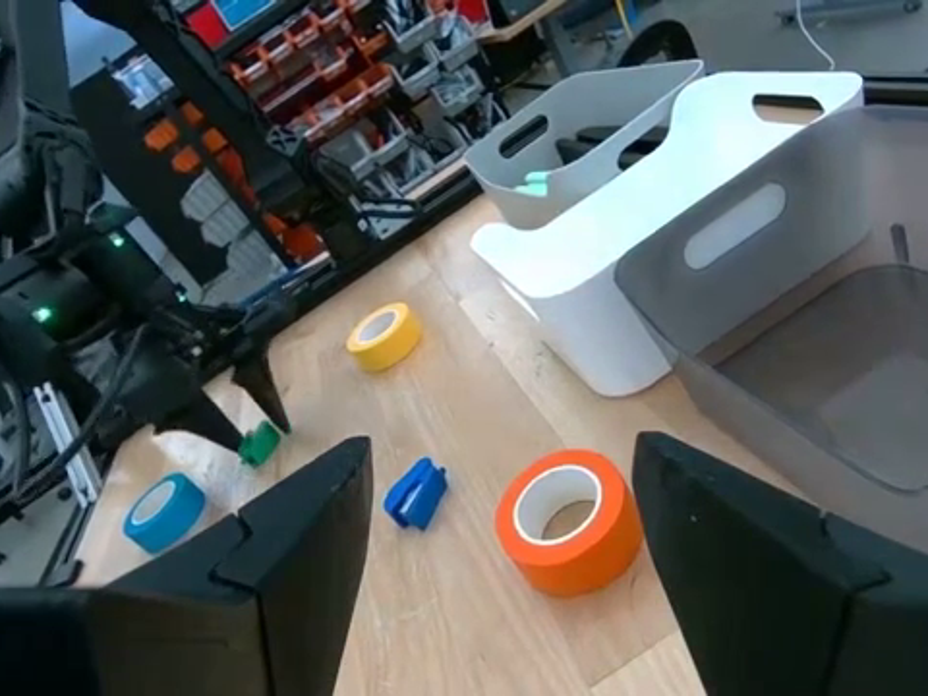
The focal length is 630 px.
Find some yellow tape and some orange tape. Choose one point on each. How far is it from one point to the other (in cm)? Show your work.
Yellow tape: at (385, 337), depth ≈ 50.9 cm
Orange tape: at (569, 563), depth ≈ 25.5 cm
Gap across the image ≈ 13.8 cm
Depth gap = 50.9 − 25.5 = 25.4 cm
Total distance = √(gap across the image² + depth gap²) = √(13.8² + 25.4²) = 28.9 cm
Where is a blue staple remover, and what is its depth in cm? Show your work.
Position in the image: (414, 493)
Edges: (400, 524), (431, 462)
Size in pixels = √((431 − 400)² + (524 − 462)²) = 69 px
Physical size ≈ 3.9 cm
Depth = focal length × physical size / size in pixels = 630 × 3.9 / 69 = 35.6 cm
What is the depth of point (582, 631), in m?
0.252
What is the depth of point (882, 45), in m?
2.330
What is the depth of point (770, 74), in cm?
36.6
